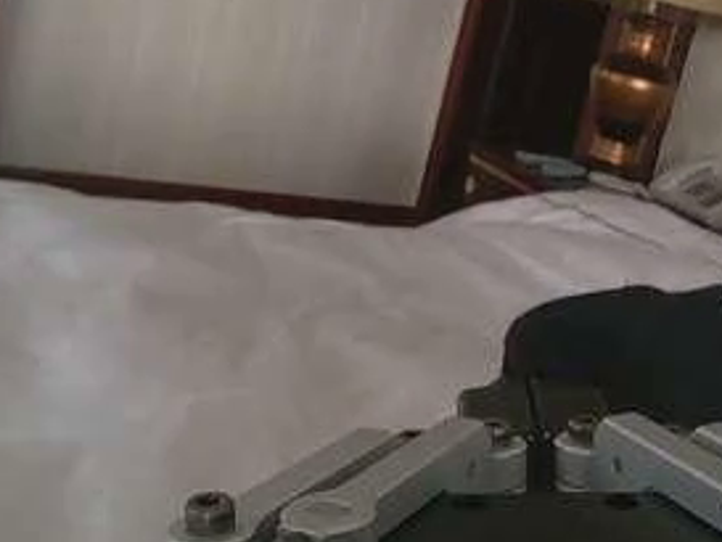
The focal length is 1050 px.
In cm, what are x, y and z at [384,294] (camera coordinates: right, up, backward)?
(3.1, -2.7, -125.4)

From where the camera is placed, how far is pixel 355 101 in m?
3.644

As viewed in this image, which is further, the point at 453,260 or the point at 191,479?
the point at 453,260

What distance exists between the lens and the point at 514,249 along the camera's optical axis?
1575 millimetres

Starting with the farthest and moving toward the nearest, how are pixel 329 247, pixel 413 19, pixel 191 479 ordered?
1. pixel 413 19
2. pixel 329 247
3. pixel 191 479

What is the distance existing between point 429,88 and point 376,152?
11.82 inches

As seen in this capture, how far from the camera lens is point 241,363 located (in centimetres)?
95.5

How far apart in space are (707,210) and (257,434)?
62.20 inches

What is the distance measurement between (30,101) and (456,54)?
143.8 cm

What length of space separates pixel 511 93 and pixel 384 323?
105.38 inches

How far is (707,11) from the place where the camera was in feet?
7.576

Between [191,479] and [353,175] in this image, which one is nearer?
[191,479]

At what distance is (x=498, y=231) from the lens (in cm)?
166.3

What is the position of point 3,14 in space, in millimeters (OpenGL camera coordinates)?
(-1037, 753, -3094)

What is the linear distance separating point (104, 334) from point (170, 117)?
8.364 feet

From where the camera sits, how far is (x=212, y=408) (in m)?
0.864

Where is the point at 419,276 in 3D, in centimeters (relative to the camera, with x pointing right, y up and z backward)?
(7.8, -0.6, -136.3)

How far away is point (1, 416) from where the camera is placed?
78.4 cm

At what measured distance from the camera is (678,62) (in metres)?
2.640

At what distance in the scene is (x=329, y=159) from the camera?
3.686 m

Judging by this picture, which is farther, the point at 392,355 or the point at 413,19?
the point at 413,19

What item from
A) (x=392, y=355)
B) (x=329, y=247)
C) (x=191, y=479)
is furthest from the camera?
(x=329, y=247)

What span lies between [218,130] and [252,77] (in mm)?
209
